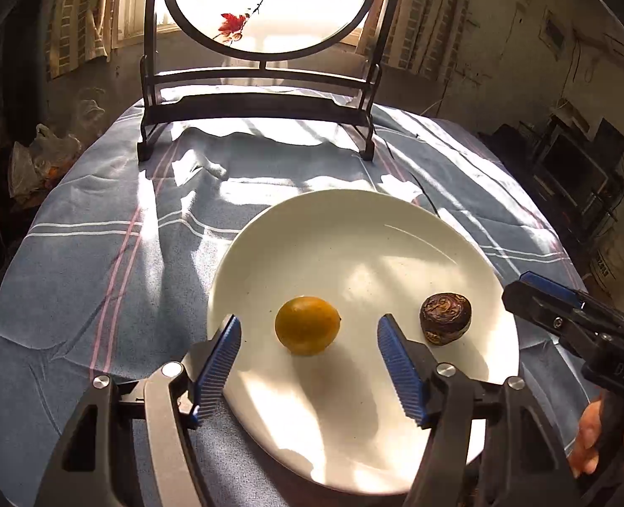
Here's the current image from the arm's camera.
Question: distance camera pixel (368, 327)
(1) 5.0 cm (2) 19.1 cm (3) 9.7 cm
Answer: 2

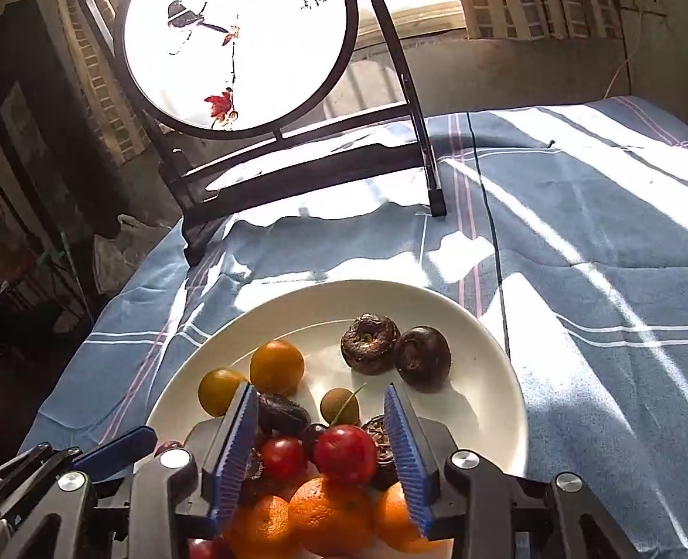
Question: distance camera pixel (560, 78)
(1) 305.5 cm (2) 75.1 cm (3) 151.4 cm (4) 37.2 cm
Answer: 2

